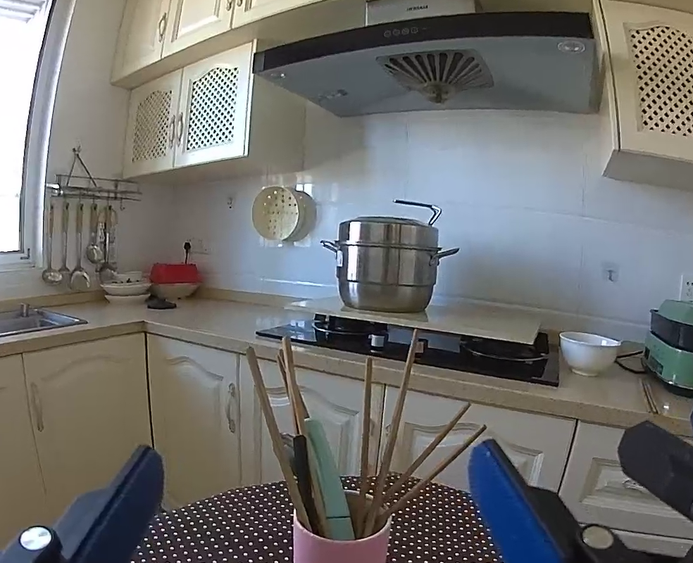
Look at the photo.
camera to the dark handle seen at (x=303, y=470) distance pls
0.3 metres

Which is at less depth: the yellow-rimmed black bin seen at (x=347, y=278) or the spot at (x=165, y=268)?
not in the image

